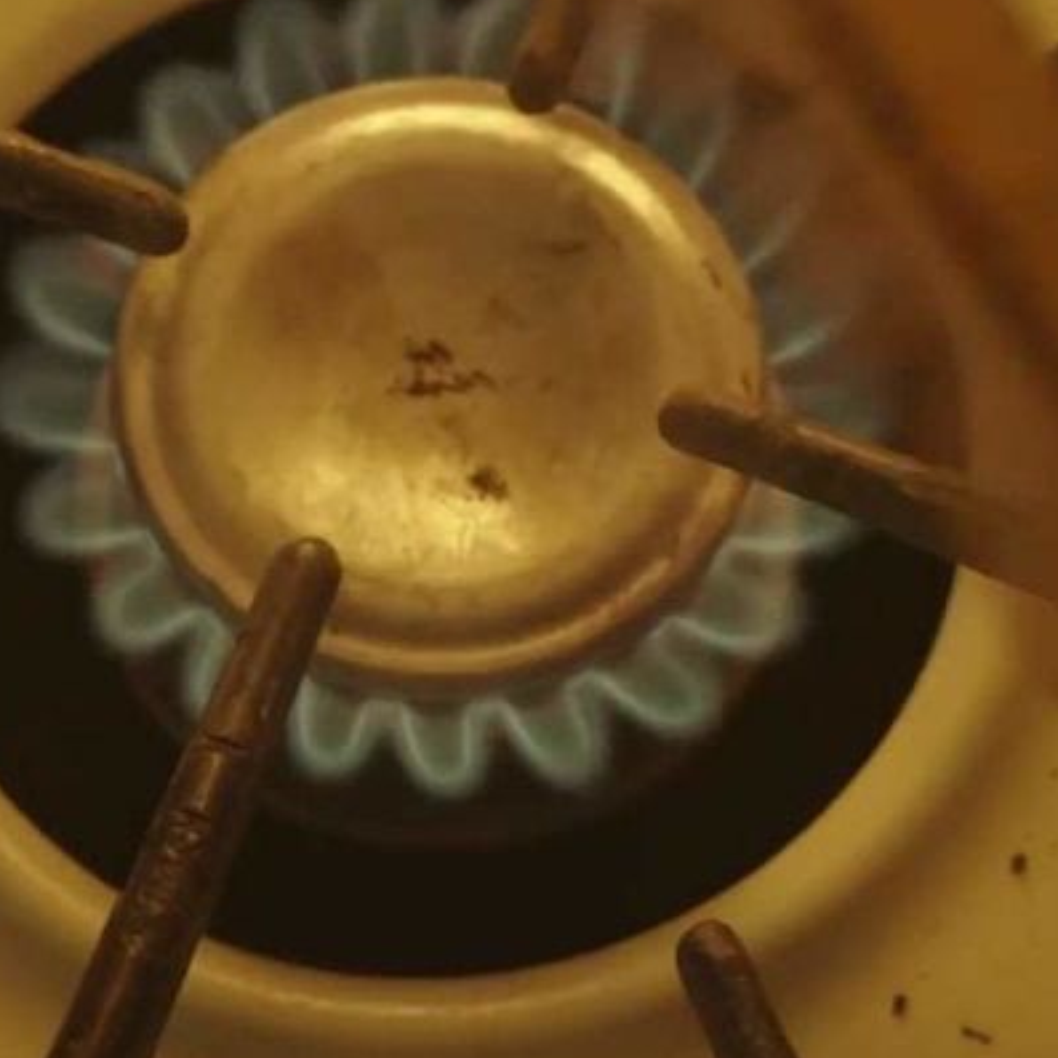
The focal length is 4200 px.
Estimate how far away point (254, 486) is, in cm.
44.9
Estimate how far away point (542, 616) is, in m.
0.445
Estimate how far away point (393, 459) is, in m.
0.452
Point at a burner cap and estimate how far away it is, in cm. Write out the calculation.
Position in the image: (441, 377)
Edge pixels: (142, 265), (739, 494)
Span in pixels = √((739 - 142)² + (494 - 265)²) = 639 px
True span ≈ 6.9 cm
Distance from the camera = focal length × true span / span in pixels = 4200 × 6.9 / 639 = 45.4 cm
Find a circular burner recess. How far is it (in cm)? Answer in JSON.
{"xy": [289, 854], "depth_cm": 45.4}
